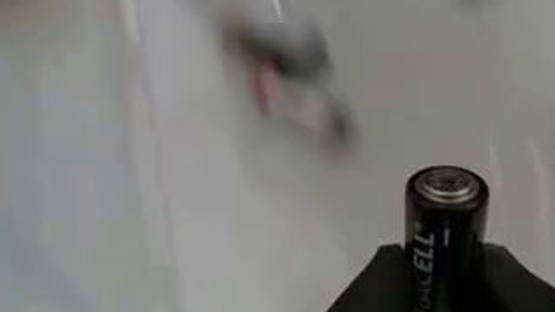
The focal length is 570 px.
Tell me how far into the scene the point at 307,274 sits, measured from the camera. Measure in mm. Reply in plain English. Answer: From the lens, the point at 307,274 is about 247 mm away.
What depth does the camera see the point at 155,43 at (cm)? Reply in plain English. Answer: The distance from the camera to the point at 155,43 is 37.1 cm.
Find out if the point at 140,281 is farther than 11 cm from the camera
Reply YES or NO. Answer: YES
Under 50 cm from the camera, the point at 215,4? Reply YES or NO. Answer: YES
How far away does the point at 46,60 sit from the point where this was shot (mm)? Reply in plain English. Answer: The estimated depth of the point at 46,60 from the camera is 378 mm.
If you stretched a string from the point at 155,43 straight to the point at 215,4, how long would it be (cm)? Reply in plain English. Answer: The point at 155,43 and the point at 215,4 are 4.8 cm apart.
